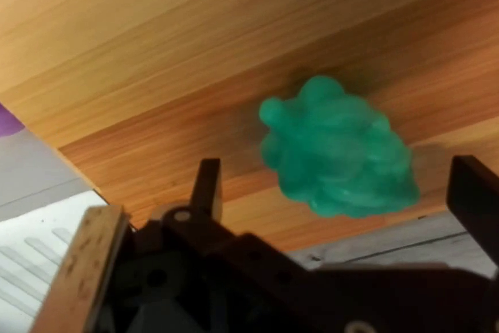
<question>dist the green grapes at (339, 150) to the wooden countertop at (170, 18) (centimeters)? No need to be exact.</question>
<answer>The distance from the green grapes at (339, 150) to the wooden countertop at (170, 18) is 7 centimeters.</answer>
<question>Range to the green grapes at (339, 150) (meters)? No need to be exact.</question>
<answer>In this image, the depth of the green grapes at (339, 150) is roughly 0.12 meters.</answer>
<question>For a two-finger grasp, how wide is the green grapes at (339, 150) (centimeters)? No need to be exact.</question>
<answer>The green grapes at (339, 150) is approximately 4 centimeters in width.</answer>
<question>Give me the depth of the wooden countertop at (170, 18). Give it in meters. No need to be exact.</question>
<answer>The distance from the camera to the wooden countertop at (170, 18) is 0.14 meters.</answer>
